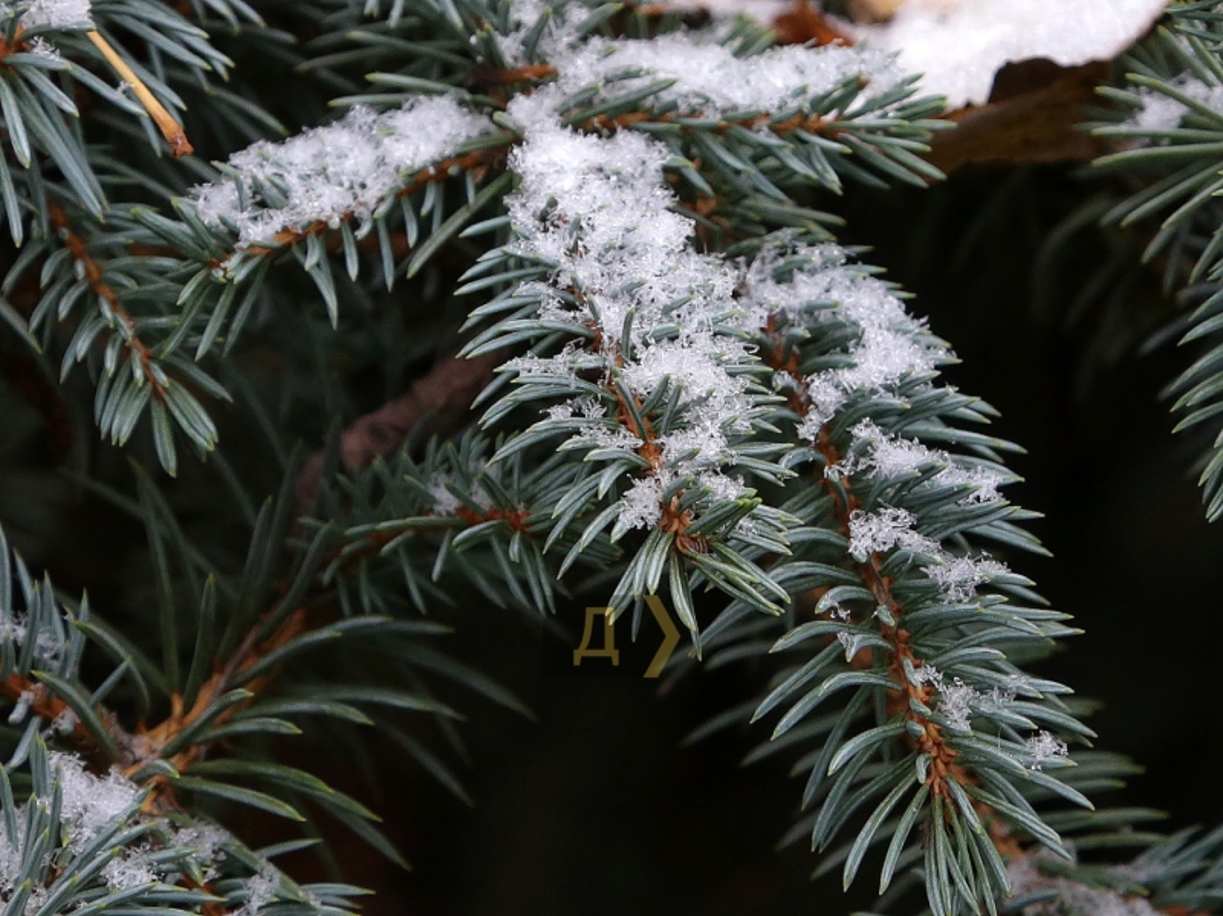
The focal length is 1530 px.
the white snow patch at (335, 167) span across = 0.019 metres.
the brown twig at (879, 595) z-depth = 0.279 metres.
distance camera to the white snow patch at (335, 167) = 0.300 metres.
